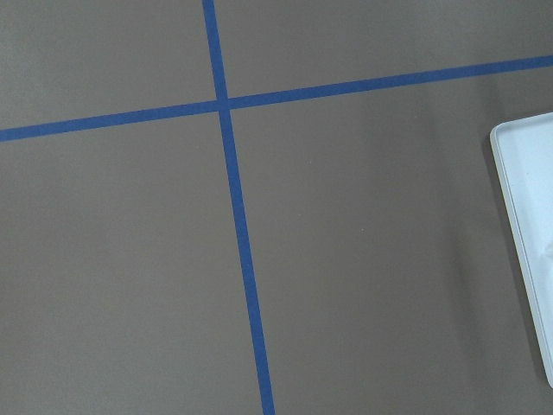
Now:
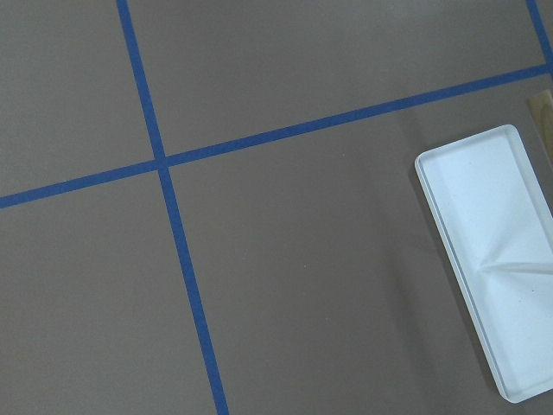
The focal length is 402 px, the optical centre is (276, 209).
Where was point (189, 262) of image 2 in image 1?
[242, 211]
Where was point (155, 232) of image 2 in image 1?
[209, 176]
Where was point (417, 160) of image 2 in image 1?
[494, 131]
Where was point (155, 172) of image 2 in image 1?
[216, 114]
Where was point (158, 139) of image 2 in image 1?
[222, 79]
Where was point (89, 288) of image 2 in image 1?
[137, 226]
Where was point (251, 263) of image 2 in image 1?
[306, 220]
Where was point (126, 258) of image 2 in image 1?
[178, 200]
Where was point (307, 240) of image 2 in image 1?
[367, 203]
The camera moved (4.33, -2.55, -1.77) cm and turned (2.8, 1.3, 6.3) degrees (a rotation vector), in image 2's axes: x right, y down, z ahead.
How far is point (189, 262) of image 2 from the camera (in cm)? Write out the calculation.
Match in image 1: (242, 211)
Lens distortion: small
Corrected for the turn = (242, 211) rotated by (-2.8, -1.3, -6.3) degrees = (234, 235)
Shift in x = 234 - 189 = 45 px
Pixels from centre = 234 - 276 = -42 px
Depth = (focal length * move right - pixels from centre * move ahead) / shift = (402 * 4.33 - (-42) * (-1.77)) / 45 = (1740.66 - 74.34) / 45 = 1666.32 / 45 = 37.0 cm
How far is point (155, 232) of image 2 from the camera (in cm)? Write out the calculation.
Match in image 1: (209, 176)
Lens distortion: small
Corrected for the turn = (209, 176) rotated by (-2.8, -1.3, -6.3) degrees = (198, 204)
Shift in x = 198 - 155 = 43 px
Pixels from centre = 198 - 276 = -78 px
Depth = (focal length * move right - pixels from centre * move ahead) / shift = (402 * 4.33 - (-78) * (-1.77)) / 43 = (1740.66 - 138.06) / 43 = 1602.6 / 43 = 37.3 cm
